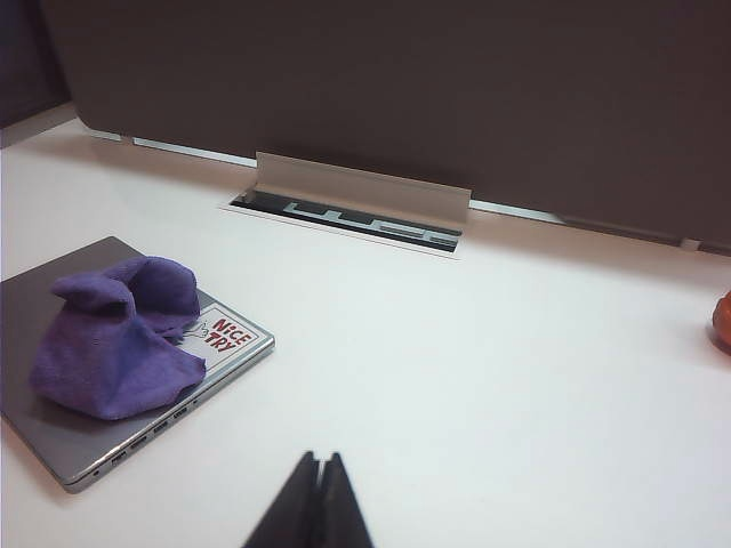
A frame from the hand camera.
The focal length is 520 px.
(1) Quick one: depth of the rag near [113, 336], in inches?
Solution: 17.9 inches
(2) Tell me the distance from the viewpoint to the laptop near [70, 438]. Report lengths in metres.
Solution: 0.451 metres
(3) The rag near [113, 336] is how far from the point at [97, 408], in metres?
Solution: 0.064 metres
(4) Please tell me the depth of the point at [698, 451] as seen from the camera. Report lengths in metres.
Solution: 0.480 metres
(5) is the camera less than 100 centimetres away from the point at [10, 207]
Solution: Yep
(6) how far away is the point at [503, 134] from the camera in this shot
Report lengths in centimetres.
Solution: 73.4 centimetres
